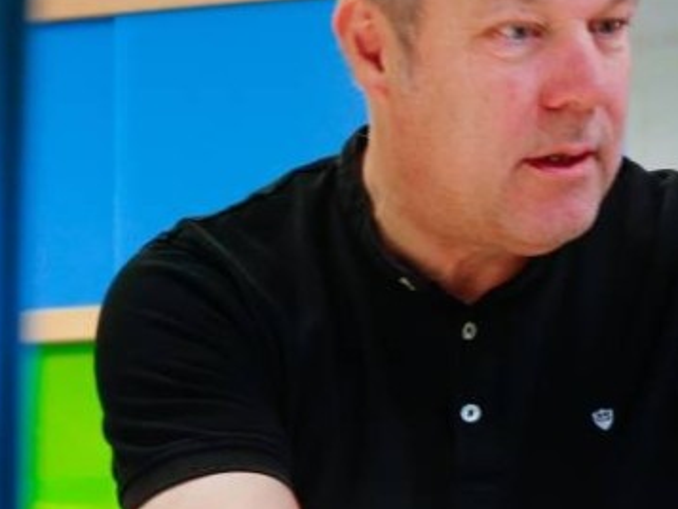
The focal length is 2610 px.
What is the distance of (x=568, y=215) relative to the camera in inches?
35.2

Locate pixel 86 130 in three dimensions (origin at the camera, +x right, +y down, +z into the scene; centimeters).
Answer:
(-13, -7, 141)

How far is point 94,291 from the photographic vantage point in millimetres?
1334

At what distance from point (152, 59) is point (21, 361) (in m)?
0.85

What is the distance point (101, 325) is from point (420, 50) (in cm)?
19

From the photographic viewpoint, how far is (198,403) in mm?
955

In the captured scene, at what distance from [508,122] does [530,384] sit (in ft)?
0.36

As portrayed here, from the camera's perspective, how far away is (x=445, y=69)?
0.89 m

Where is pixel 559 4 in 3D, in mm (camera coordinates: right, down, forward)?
(74, -84, 872)

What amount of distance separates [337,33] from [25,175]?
1.02ft

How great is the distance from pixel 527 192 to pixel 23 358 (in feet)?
1.02

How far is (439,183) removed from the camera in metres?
0.93

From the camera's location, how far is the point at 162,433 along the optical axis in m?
0.95

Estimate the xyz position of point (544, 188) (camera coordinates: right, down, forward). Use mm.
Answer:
(70, -22, 891)

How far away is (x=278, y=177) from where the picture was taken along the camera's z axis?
106 centimetres

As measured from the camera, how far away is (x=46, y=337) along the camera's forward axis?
1.63 m

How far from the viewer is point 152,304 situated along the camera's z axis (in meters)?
0.99
